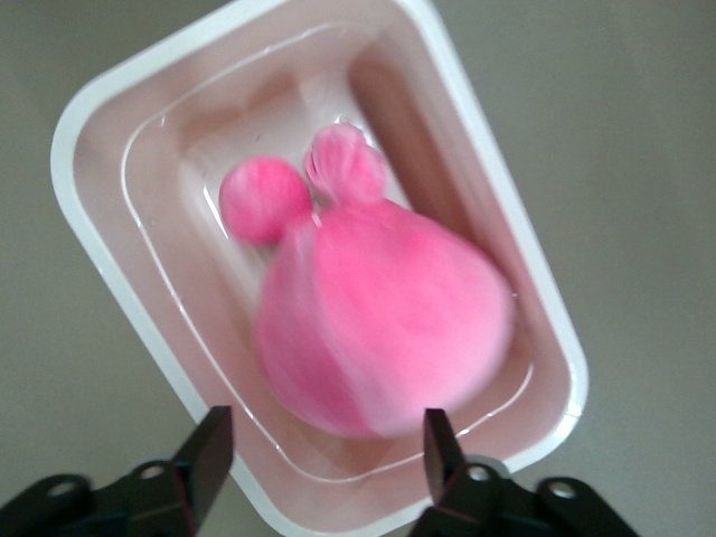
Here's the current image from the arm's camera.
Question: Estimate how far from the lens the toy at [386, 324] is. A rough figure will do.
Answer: 256 millimetres.

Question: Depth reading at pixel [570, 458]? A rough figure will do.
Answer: 451 millimetres.

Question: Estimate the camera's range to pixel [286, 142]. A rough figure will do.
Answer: 381 millimetres.

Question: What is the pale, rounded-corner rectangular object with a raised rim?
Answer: It is a shallow plastic tray.

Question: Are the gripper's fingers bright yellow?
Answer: No, they're black.

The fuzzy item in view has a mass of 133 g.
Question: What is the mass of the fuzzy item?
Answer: The fuzzy item has a mass of 133 g.

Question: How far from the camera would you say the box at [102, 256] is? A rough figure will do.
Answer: 266 millimetres.

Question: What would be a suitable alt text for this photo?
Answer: A fuzzy pink object with two round knobs lies in a pale plastic tray, with black gripper fingers reaching in from below.

